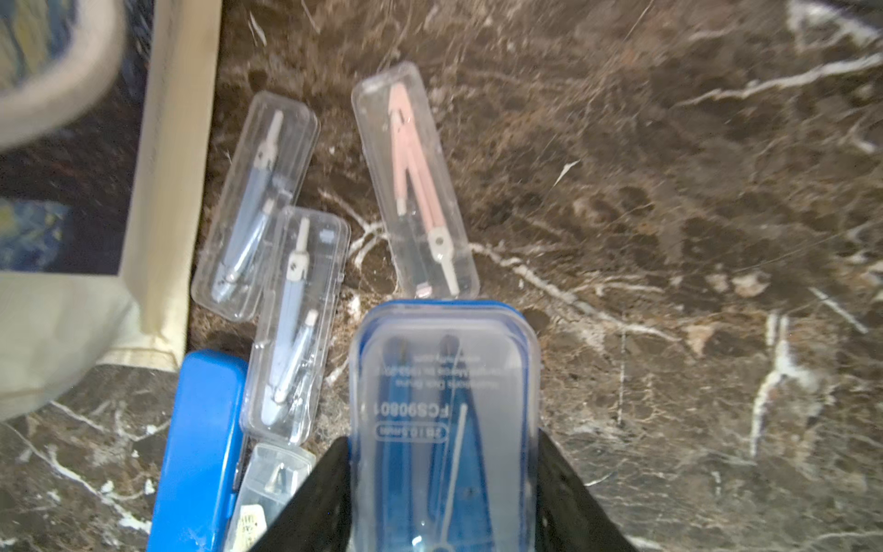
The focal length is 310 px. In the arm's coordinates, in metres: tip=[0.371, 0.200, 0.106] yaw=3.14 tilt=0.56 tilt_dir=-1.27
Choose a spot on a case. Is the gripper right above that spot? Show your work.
Case: at (433, 263)
Spot straight below the gripper: (441, 450)
Offset right in the picture ≈ -0.020 m
Offset up in the picture ≈ 0.063 m
Picture right, in the arm's axes = (cos(yaw), sin(yaw)) = (cos(3.14), sin(3.14)) = (-1.000, 0.002)
Picture up, in the arm's axes = (-sin(yaw), cos(yaw)) = (-0.002, -1.000)
Move = offset right * picture right + offset up * picture up = -0.020 * (-1.000, 0.002) + 0.063 * (-0.002, -1.000) = (0.020, -0.063) m
Target = tip + move = (0.371, 0.200) + (0.020, -0.063) = (0.391, 0.137) m
Distance to move = sqrt(0.020^2 + (-0.063)^2) = 0.066 m
Lined up (within 0.02 m)? 0.066 >= 0.02, so no
